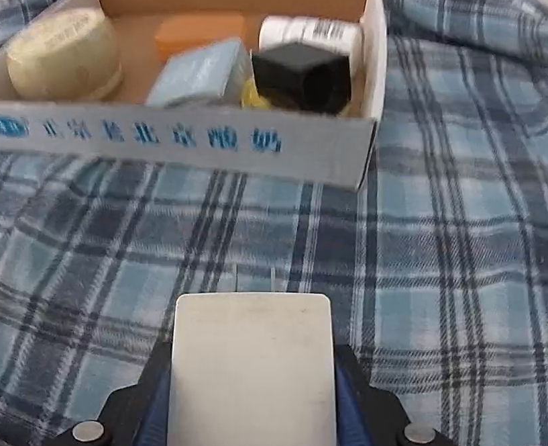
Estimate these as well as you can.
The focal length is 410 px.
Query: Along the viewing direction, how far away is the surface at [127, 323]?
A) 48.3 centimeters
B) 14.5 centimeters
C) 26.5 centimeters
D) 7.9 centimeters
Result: B
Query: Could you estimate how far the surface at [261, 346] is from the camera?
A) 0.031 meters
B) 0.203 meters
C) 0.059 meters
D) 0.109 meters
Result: D
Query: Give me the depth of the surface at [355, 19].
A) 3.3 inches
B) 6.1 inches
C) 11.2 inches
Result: C
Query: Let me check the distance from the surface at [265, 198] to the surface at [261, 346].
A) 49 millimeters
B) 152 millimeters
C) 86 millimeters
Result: C
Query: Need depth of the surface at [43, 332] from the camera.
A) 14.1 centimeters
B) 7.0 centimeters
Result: A
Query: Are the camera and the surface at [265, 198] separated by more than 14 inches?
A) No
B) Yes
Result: A
